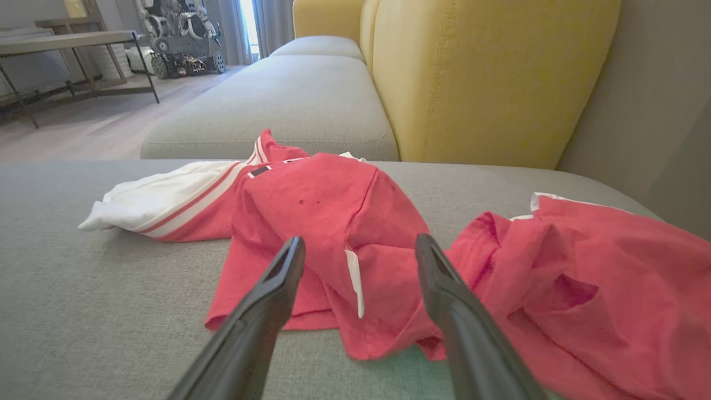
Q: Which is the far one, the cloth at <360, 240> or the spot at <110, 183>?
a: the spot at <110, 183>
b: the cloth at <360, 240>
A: a
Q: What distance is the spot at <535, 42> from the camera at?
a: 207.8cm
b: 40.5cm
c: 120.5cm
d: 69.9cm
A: b
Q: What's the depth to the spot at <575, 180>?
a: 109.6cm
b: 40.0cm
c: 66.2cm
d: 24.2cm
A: b
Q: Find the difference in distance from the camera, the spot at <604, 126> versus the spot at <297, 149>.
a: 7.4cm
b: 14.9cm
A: b
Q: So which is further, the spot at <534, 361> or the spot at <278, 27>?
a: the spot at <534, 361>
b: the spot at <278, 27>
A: b
